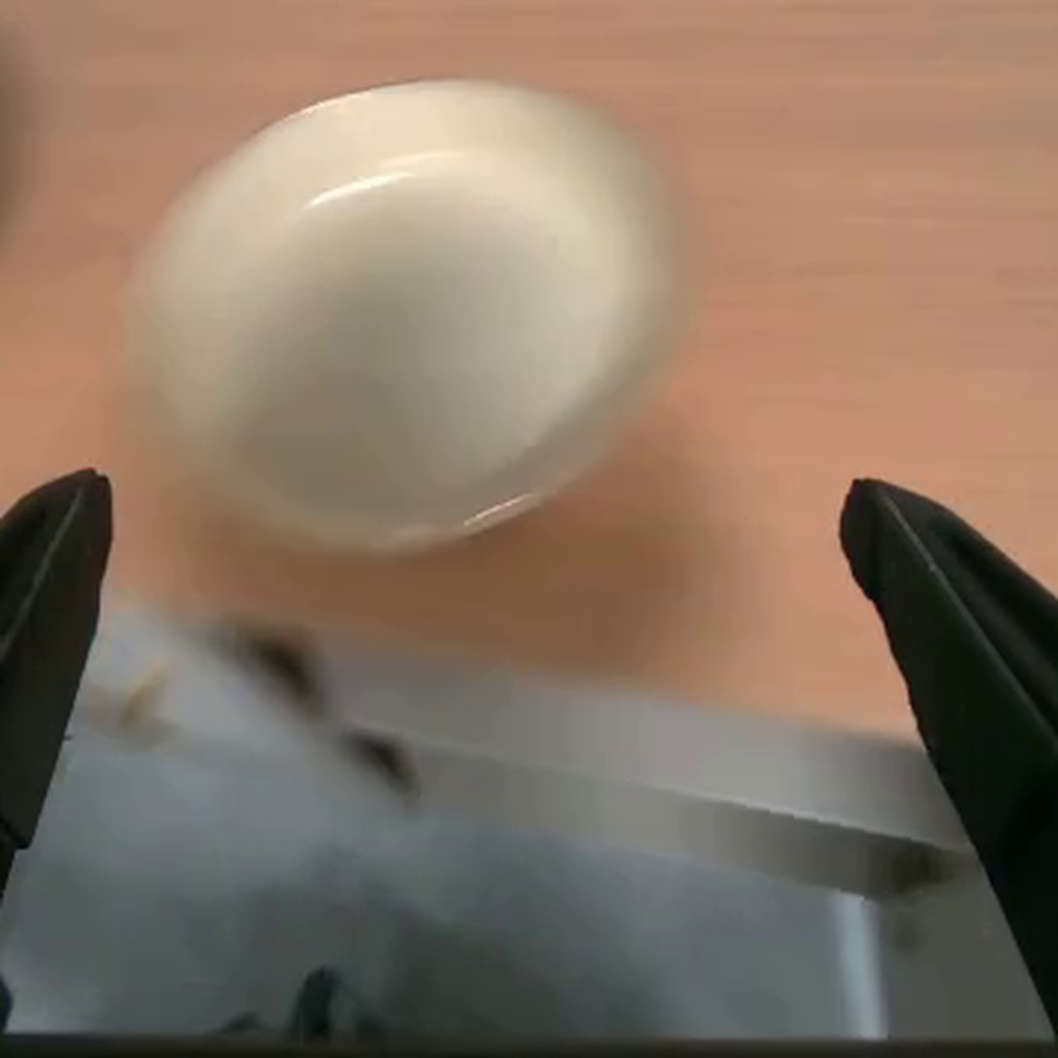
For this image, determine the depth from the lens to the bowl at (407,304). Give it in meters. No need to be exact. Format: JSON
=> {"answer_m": 0.28}
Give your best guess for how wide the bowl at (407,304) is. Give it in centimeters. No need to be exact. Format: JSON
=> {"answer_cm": 15}
